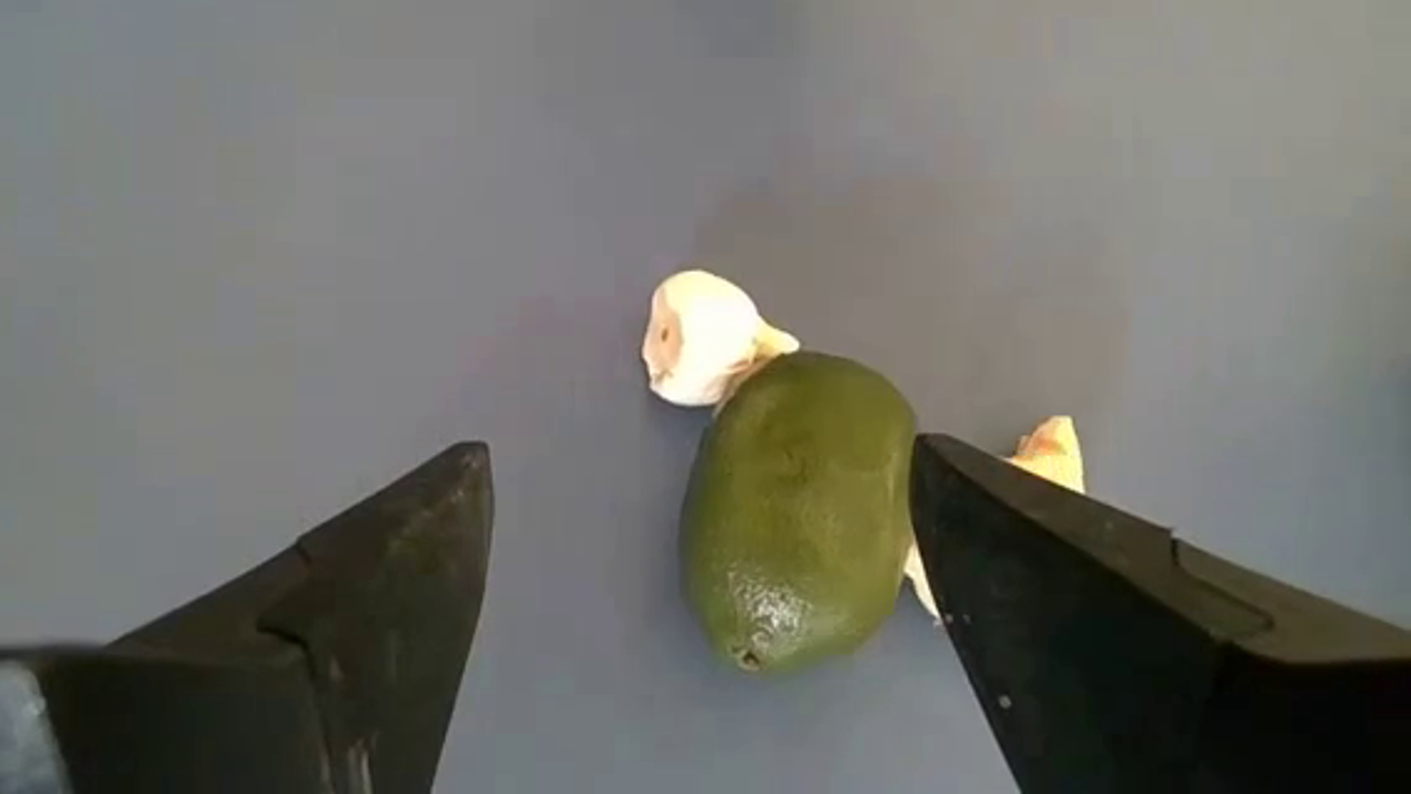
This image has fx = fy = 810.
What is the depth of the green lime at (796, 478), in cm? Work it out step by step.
True size ~ 6.5 cm
Edge pixels: (792, 669), (800, 353)
Size in pixels = sqrt((800 - 792)**2 + (669 - 353)**2) = 316 px
Distance = focal length * true size / size in pixels = 810 * 6.5 / 316 = 16.7 cm
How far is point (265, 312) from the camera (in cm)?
22.8
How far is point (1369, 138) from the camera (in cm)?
25.8
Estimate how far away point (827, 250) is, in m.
0.239
